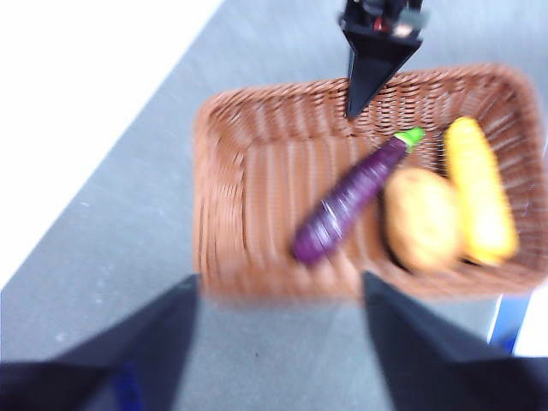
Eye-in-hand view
Which horizontal direction in the image must a gripper holding the purple eggplant located at (347, 200) go to deliver it to the corn cob located at (479, 187), left or right?
Right.
On which side should I place a label so it sits over the corn cob located at (479, 187), right or left?
Right.
Relative to the purple eggplant located at (347, 200), does the gripper go away from or toward it when sliding slightly right in the camera's view?
Toward.
